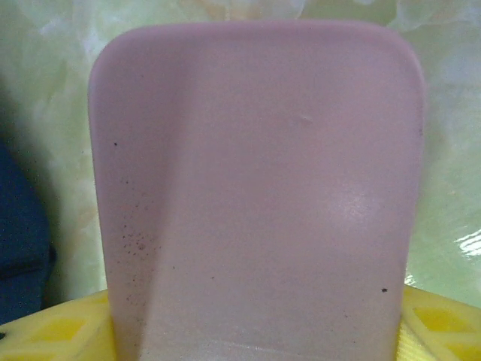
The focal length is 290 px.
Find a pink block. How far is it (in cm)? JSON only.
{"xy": [255, 188], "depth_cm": 5.8}
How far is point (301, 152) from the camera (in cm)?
5.6
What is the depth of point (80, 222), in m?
0.152
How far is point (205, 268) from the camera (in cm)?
6.2
